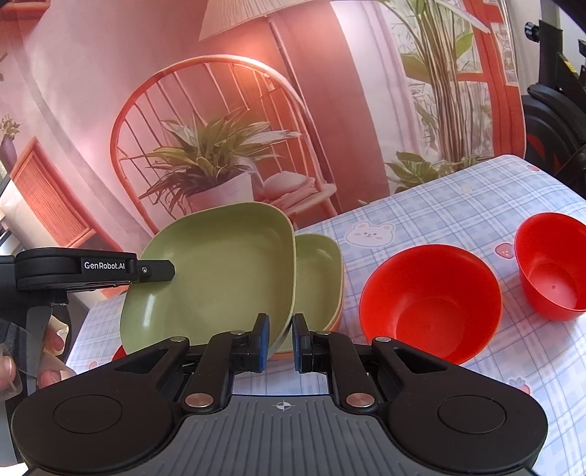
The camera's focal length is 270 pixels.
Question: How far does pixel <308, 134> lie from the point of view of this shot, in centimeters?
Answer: About 47.0 cm.

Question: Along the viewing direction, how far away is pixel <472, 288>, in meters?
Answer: That's 0.190 m.

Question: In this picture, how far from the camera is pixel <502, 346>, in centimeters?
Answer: Around 16.5 cm.

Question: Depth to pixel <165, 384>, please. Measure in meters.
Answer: That's 0.064 m.

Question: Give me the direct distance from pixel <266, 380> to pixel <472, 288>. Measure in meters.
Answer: About 0.209 m.

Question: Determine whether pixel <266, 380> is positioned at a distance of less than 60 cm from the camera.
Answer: Yes

